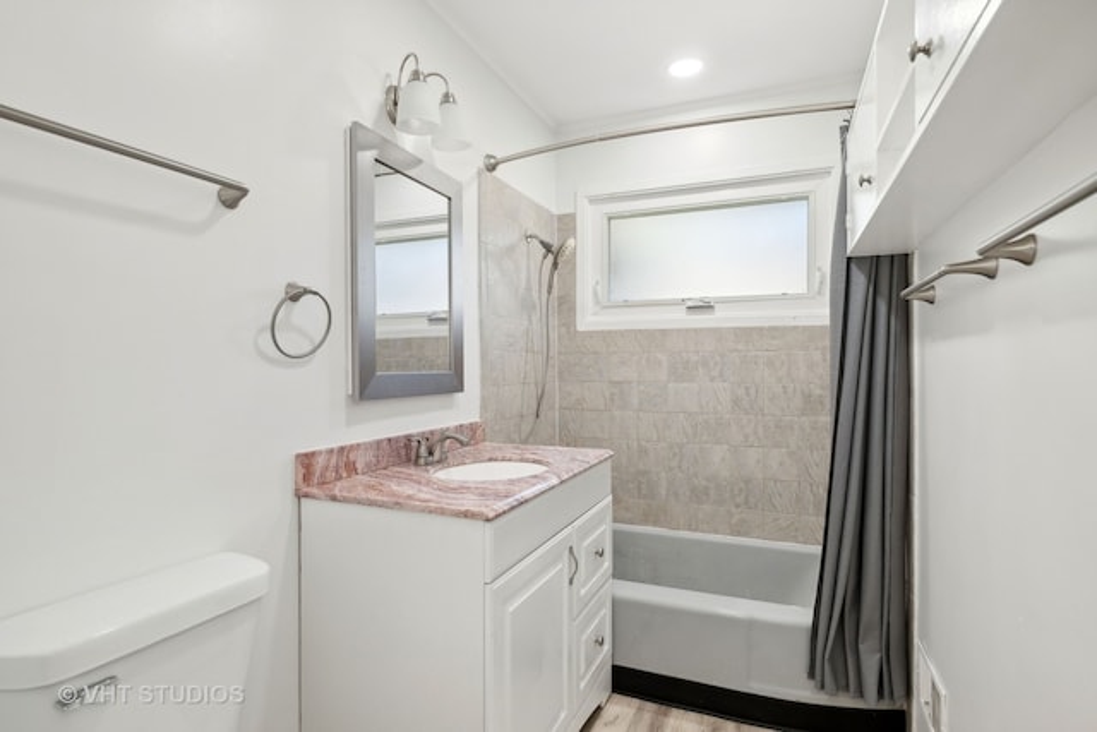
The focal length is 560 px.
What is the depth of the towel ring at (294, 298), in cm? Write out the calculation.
Edge pixels: (297, 283), (297, 360)
Physical span: about 19.4 cm
Span in the image = 360 - 283 = 77 px
Distance from the camera = focal length * physical span / span in the image = 560 * 19.4 / 77 = 141.1 cm
